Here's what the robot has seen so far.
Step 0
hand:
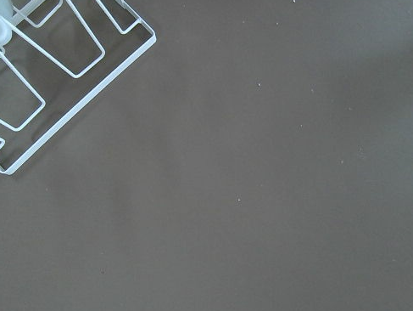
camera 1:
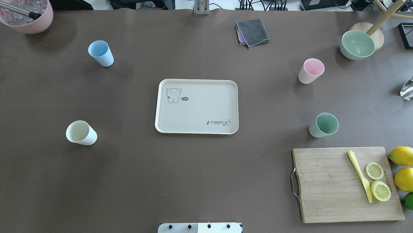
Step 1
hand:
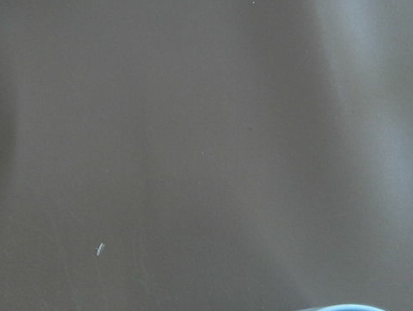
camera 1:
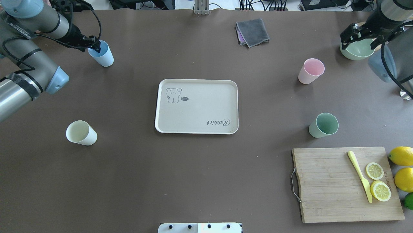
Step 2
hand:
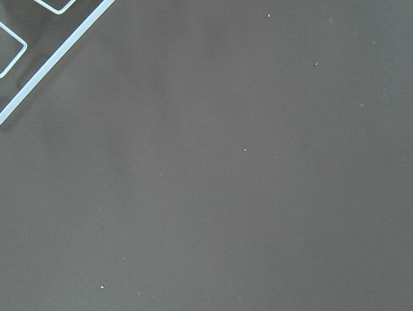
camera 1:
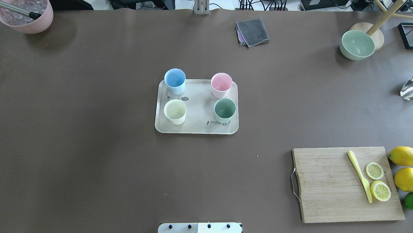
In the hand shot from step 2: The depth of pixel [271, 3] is 39 centimetres.
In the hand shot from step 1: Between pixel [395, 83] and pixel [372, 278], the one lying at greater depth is pixel [395, 83].
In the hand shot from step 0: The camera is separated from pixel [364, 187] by 43 centimetres.
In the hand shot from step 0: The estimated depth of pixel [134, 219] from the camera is 43 centimetres.
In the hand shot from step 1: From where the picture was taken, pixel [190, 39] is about 27 centimetres away.
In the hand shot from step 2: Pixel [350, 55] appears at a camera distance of 39 centimetres.
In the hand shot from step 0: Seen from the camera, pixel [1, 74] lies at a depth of 45 centimetres.
